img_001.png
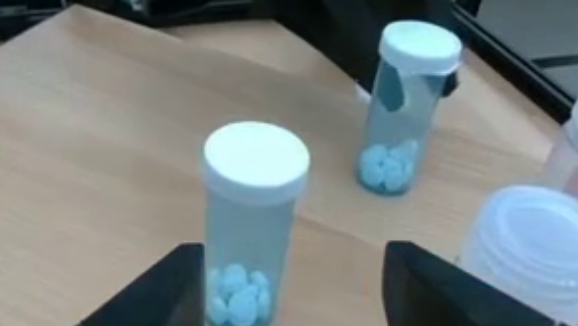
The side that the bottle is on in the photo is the right.
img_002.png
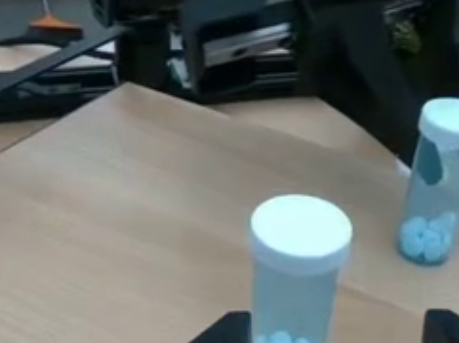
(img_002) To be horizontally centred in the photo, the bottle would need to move left.
